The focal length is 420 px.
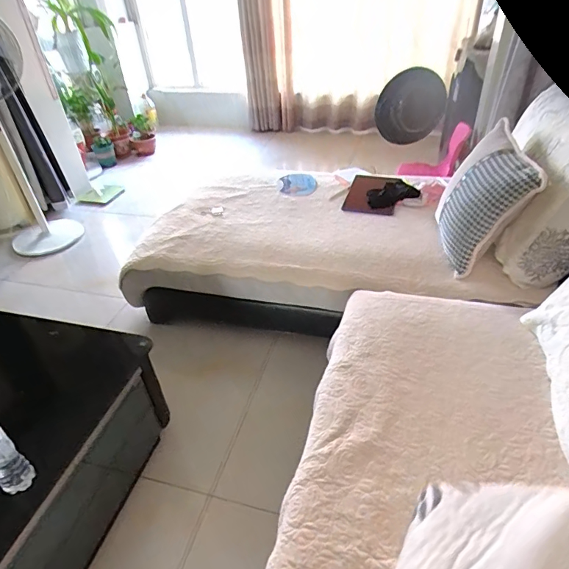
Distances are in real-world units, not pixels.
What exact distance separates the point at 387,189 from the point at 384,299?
0.69 meters

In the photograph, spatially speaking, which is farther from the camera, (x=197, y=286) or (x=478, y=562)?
(x=197, y=286)

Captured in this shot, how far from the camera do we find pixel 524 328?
119.2 cm

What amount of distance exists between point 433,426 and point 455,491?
0.76 metres

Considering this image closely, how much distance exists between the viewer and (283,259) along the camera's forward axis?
1.60m

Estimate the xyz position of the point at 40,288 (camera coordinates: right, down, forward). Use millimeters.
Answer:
(-1268, 21, 2191)

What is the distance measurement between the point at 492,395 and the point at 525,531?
854 mm

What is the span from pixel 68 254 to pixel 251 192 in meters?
1.19

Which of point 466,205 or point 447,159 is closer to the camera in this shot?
point 466,205

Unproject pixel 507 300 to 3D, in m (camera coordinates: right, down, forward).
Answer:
(0.706, 0.050, 1.336)

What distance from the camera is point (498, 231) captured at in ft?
4.59

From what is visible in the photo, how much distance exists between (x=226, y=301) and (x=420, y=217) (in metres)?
0.85

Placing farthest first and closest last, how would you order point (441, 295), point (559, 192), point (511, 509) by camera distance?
point (441, 295) → point (559, 192) → point (511, 509)

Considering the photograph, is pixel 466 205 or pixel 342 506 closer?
pixel 342 506

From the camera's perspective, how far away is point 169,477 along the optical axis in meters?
1.34

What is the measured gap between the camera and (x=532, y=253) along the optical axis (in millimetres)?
1309

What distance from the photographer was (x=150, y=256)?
5.515 ft

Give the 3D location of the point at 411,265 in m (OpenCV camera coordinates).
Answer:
(0.443, -0.068, 1.475)

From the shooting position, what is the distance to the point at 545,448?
93.2cm

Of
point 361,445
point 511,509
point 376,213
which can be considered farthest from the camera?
point 376,213

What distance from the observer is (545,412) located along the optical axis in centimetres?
98.2

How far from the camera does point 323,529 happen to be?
2.706 feet

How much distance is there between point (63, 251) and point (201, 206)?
1041 millimetres
